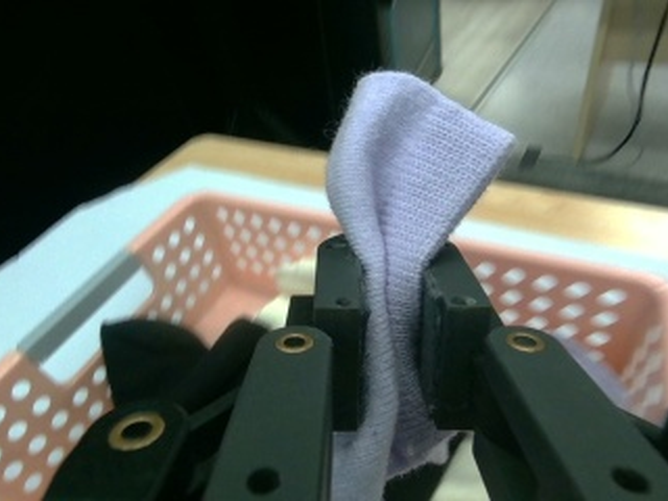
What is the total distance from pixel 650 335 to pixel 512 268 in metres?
0.07

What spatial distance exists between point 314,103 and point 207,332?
4.079 ft

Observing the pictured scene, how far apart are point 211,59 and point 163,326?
1.30 meters

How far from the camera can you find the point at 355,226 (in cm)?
9.3

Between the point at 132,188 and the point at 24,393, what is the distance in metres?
0.31

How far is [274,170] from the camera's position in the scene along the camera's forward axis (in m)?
0.50

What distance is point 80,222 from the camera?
472 mm

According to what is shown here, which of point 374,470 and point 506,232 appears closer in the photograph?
point 374,470

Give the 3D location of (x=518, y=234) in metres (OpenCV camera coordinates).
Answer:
(0.149, -0.013, 0.360)

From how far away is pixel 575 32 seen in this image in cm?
213.7

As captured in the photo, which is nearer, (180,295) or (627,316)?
(627,316)

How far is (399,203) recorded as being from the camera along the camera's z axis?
0.09 meters

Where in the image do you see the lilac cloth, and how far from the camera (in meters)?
(408, 209), 0.094 meters

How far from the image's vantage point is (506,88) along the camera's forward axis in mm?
1875

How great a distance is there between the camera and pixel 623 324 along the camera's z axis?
0.21 meters

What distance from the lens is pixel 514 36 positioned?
2.24 m

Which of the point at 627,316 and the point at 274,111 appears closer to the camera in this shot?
the point at 627,316

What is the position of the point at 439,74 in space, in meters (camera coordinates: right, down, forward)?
(0.477, -0.795, 2.027)
